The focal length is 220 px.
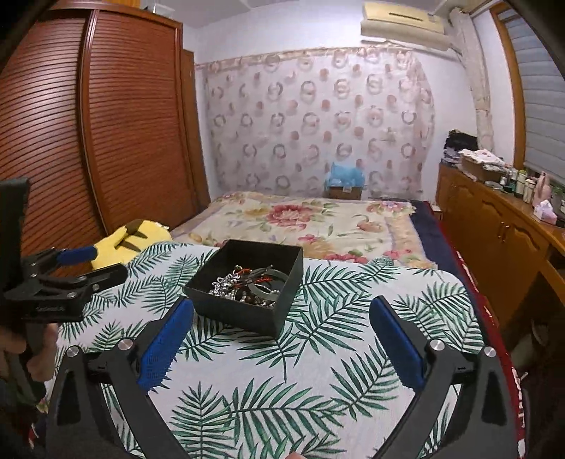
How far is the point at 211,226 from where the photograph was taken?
1.128 metres

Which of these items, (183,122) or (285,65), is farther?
(285,65)

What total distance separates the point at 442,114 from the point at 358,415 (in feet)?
7.680

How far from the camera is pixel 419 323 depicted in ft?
0.757

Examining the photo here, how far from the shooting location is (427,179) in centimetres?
175.6

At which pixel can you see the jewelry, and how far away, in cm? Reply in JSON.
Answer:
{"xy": [247, 286], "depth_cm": 30.2}

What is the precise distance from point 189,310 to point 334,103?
2.111 metres

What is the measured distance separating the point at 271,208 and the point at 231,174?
1.157m

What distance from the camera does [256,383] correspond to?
195mm

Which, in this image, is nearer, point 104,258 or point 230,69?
point 104,258

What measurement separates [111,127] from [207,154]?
5.152 feet

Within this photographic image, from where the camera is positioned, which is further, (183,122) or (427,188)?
(427,188)

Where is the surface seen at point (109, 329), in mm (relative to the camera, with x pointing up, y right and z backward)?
(-149, -279, -248)

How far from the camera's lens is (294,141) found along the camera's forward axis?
195.4 cm

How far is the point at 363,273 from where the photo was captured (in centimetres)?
33.2

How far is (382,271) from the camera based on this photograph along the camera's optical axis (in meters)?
0.330

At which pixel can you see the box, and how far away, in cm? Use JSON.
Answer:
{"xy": [247, 311], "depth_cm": 23.5}

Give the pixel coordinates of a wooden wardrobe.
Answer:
[88,124]

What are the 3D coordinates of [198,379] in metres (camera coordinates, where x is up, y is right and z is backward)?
(-0.161, -0.095, -0.198)

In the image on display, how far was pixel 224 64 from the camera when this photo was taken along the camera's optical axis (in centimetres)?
167.3
